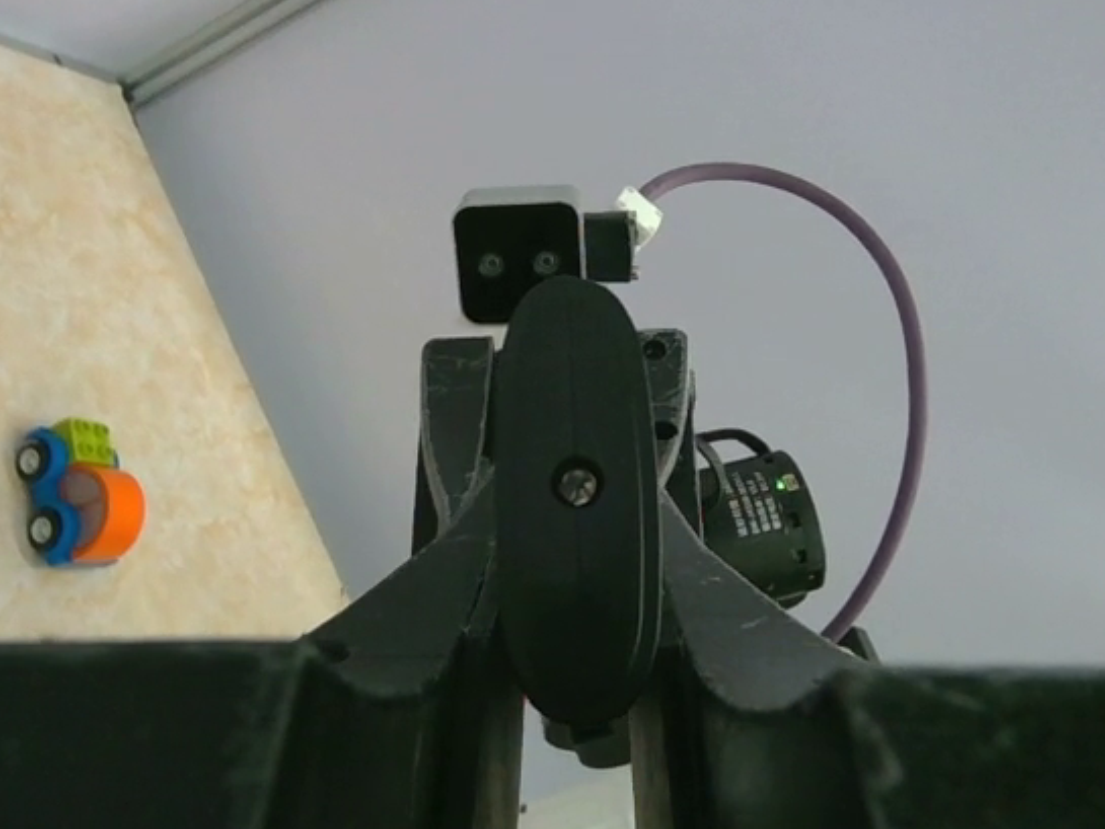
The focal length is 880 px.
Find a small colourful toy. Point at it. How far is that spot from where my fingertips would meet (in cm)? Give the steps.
Where the fingertips would meet: at (573, 491), depth ≈ 14.9 cm
Small colourful toy: at (90, 507), depth ≈ 56.3 cm
Ahead = object depth − fingertip depth = 56.3 − 14.9 = 41.4 cm
Right of the fingertips ≈ -31.3 cm
Down from the fingertips ≈ 6.5 cm
Straight-line distance = √(ahead² + right² + down²) = √(41.4² + (-31.3)² + 6.5²) = 52.3 cm
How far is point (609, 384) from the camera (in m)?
0.08
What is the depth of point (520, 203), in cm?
28.2
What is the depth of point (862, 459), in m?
0.86
